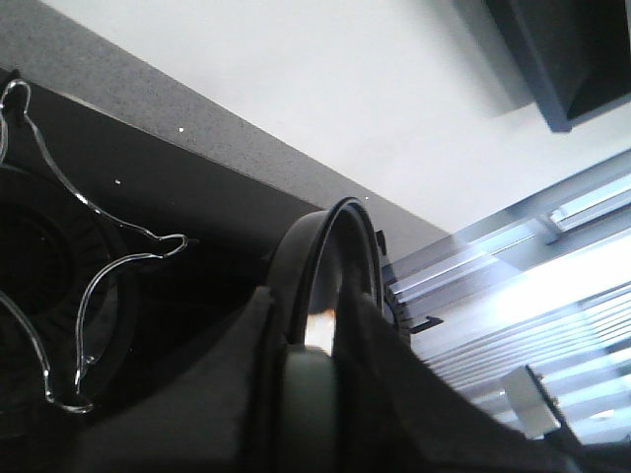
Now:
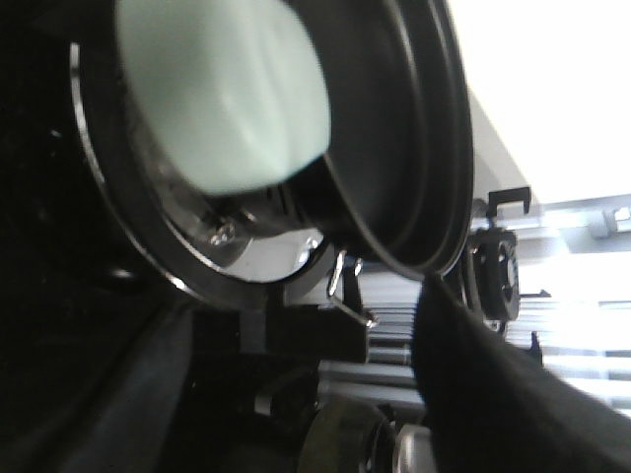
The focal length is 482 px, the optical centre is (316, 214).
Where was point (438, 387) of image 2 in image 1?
on the gripper
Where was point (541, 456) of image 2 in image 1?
on the gripper
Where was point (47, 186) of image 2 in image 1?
out of view
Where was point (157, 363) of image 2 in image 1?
on the gripper
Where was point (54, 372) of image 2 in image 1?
on the gripper
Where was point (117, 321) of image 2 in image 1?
on the gripper
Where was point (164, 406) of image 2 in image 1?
on the gripper
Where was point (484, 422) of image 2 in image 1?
on the gripper
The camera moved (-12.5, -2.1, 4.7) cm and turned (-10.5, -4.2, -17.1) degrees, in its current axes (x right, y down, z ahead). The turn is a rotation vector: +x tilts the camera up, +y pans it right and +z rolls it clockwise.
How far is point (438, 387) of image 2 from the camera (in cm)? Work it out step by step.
Match in image 1: it moves with the camera, so can't triangulate
Depth by eye ≈ 9.7 cm
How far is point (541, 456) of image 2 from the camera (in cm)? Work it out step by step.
Match in image 1: it moves with the camera, so can't triangulate
Depth by eye ≈ 7.0 cm
